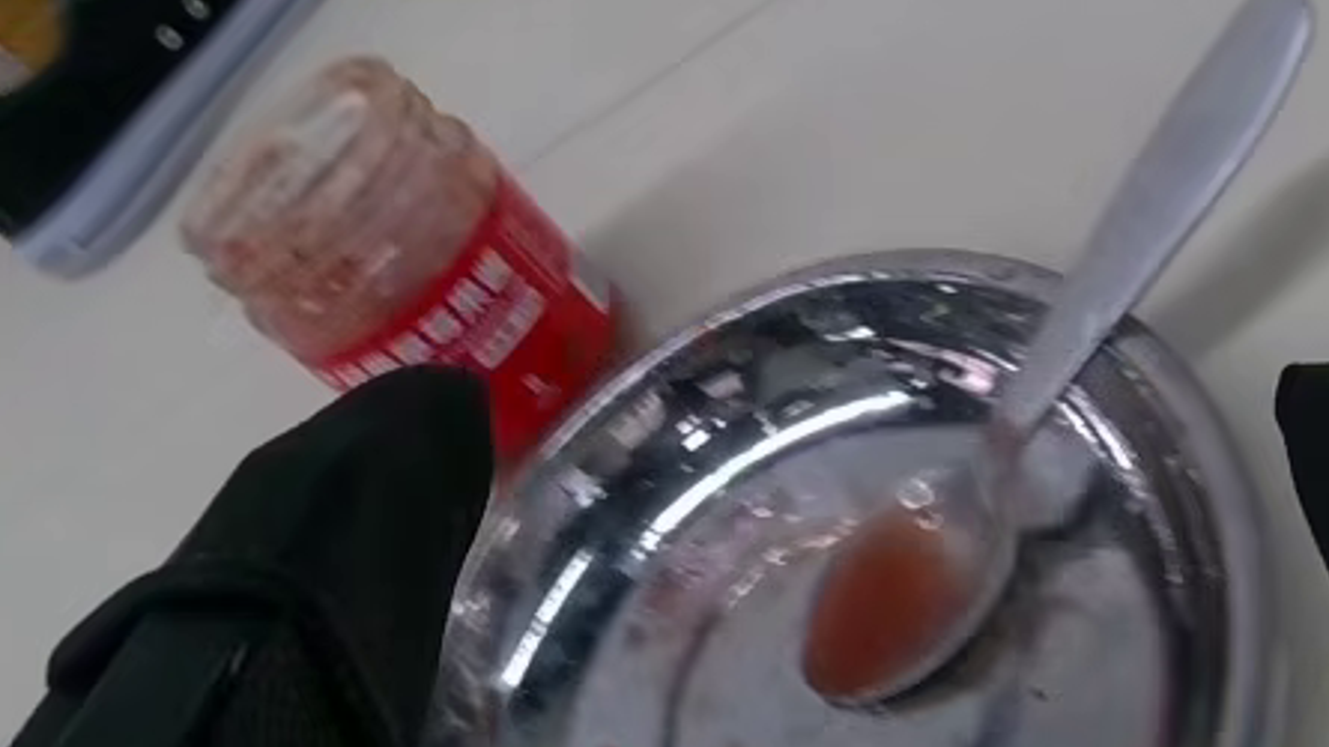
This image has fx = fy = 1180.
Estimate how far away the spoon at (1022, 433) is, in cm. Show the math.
Actual size ≈ 13.0 cm
Opposite edges: (826, 698), (1304, 56)
Size in pixels = √((1304 - 826)² + (698 - 56)²) = 800 px
Distance = focal length · actual size / size in pixels = 1180 · 13.0 / 800 = 19.2 cm
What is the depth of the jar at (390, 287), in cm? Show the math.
Actual size ≈ 5.4 cm
Opposite edges: (311, 367), (505, 173)
Size in pixels = √((505 - 311)² + (367 - 173)²) = 274 px
Distance = focal length · actual size / size in pixels = 1180 · 5.4 / 274 = 23.3 cm
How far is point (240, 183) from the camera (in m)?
0.227
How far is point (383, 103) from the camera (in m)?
0.228
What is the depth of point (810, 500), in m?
0.203
